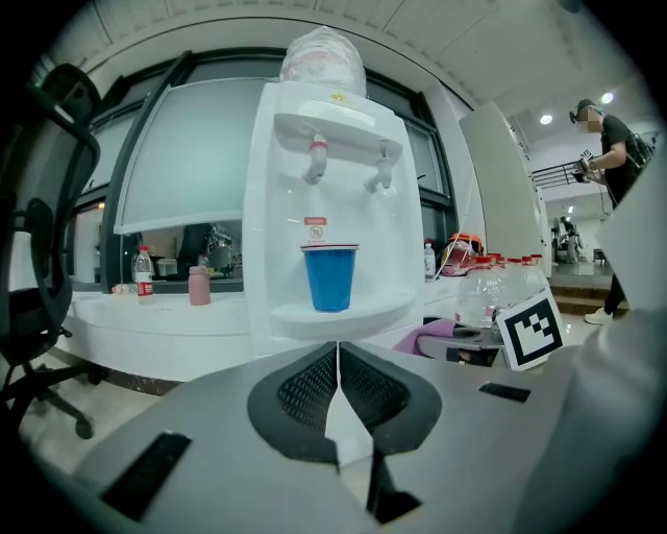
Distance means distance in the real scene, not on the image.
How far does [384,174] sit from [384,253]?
0.131 meters

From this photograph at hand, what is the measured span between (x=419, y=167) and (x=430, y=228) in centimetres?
58.2

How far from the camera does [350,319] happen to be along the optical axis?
183mm

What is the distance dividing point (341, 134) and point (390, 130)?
103mm

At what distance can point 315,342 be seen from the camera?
19.7 centimetres

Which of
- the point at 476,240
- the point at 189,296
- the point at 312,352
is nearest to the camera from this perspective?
the point at 312,352

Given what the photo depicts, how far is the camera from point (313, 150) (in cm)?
17.8

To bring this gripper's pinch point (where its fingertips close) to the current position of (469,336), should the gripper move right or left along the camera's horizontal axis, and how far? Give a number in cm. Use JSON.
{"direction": "right", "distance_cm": 18.2}

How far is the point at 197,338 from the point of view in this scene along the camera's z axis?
395mm

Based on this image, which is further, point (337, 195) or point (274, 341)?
point (337, 195)

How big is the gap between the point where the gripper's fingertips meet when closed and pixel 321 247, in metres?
0.091

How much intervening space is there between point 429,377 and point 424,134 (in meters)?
2.020

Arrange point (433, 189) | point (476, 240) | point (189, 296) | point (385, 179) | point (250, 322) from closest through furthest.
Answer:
1. point (250, 322)
2. point (385, 179)
3. point (189, 296)
4. point (476, 240)
5. point (433, 189)

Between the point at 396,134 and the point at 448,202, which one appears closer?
the point at 396,134

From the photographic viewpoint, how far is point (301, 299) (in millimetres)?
218

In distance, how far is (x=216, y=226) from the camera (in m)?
0.753

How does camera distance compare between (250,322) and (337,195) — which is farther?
(337,195)

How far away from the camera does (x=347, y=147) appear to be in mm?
245

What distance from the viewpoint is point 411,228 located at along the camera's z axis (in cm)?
26.4

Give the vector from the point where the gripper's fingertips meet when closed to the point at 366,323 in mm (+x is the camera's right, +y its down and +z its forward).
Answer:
(35, 25, 96)

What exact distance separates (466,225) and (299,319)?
1.534 metres

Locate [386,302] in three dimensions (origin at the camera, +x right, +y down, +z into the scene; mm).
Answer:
(72, 51, 211)

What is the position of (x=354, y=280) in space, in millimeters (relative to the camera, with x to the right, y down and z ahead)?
(33, 22, 249)

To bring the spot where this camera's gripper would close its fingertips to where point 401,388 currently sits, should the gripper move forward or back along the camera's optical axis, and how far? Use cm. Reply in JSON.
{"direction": "back", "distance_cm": 5.9}

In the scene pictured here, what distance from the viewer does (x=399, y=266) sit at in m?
0.277

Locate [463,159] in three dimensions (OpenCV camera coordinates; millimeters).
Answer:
(1144, -956, 1001)

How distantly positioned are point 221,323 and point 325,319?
0.455 m
